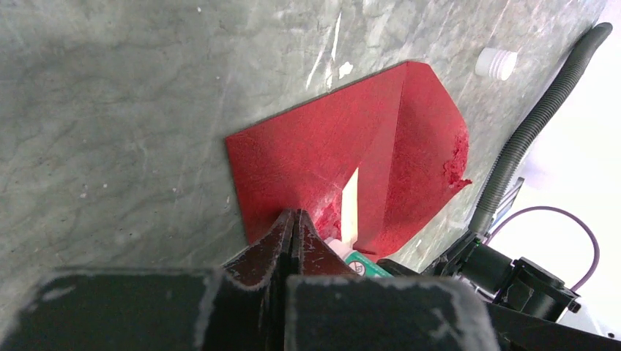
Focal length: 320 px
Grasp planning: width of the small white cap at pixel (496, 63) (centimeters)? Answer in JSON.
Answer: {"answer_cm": 2.7}
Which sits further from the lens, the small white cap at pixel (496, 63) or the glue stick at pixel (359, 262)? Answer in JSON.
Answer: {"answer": "small white cap"}
